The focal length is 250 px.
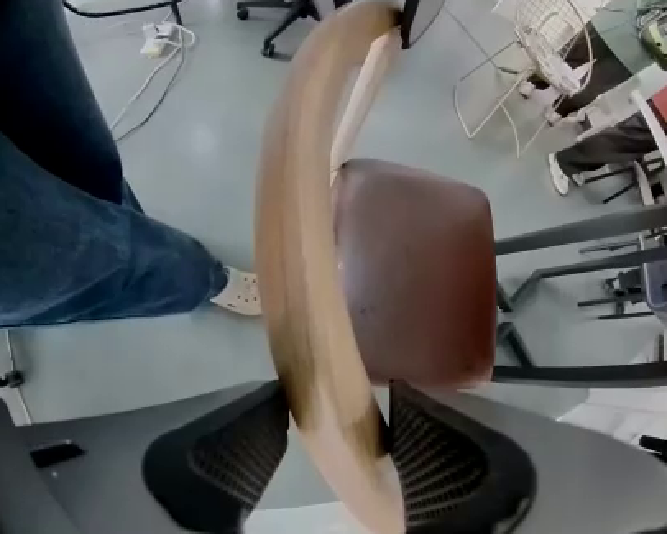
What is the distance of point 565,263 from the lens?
1.078m

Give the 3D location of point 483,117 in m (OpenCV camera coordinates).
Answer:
(0.821, -0.817, 1.098)

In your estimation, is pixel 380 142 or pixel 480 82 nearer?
pixel 380 142

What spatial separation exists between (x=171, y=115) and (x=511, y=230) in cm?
150.7

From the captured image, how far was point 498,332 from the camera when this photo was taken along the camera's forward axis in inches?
33.02

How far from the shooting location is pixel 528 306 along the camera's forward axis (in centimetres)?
93.4

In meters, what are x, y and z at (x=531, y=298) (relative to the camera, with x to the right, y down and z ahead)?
(0.902, 0.149, 0.946)

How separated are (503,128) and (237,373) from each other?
1.730 m

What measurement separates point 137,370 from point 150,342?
10.1cm

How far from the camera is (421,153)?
37.31 inches

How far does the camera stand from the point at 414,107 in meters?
0.990

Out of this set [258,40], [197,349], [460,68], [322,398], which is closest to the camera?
[322,398]

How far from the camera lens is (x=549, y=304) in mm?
974

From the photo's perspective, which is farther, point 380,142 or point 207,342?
point 380,142

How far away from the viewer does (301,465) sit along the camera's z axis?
65.6cm

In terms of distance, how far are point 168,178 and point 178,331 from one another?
1.635 feet

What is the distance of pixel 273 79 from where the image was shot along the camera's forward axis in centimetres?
84.6
